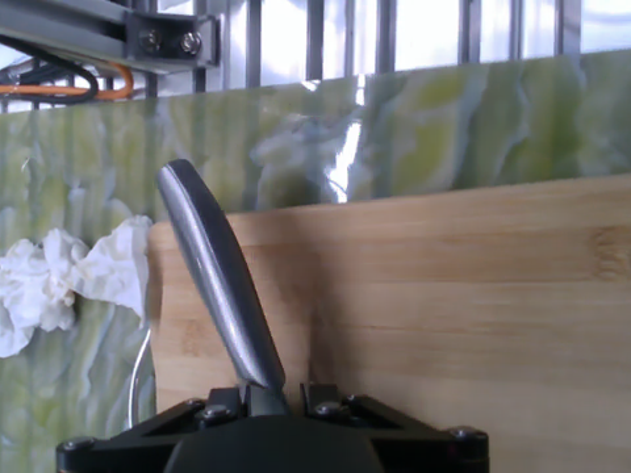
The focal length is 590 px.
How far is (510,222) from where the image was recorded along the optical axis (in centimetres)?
24.1

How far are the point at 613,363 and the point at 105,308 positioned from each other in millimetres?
298

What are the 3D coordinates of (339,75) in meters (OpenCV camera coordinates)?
(0.012, -0.081, 0.299)

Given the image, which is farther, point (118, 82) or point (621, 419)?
point (118, 82)

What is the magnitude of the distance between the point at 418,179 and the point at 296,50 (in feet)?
0.322

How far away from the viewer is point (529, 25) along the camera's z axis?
0.829 feet

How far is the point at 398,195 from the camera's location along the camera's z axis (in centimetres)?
28.2

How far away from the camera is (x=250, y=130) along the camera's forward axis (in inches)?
12.87

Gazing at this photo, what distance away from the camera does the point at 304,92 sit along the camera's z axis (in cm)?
30.8

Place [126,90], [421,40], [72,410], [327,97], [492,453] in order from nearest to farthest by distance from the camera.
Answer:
1. [492,453]
2. [421,40]
3. [327,97]
4. [126,90]
5. [72,410]

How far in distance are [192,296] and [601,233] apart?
204mm

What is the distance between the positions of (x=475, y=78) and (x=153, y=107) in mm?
199

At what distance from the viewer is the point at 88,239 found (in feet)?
1.308

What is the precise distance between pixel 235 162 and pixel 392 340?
0.135 m

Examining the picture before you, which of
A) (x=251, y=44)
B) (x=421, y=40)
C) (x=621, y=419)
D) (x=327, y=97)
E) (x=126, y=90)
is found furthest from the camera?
(x=126, y=90)

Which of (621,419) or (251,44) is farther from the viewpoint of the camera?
(251,44)

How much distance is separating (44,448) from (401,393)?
297mm

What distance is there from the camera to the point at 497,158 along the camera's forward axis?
0.259 meters

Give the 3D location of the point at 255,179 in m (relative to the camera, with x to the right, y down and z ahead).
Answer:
(-0.033, -0.032, 0.325)

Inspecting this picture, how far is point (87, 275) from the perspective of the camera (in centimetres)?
37.7

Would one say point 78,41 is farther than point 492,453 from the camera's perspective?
Yes

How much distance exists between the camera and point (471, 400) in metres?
0.250

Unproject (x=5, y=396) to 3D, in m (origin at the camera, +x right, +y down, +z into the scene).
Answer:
(-0.239, 0.123, 0.449)
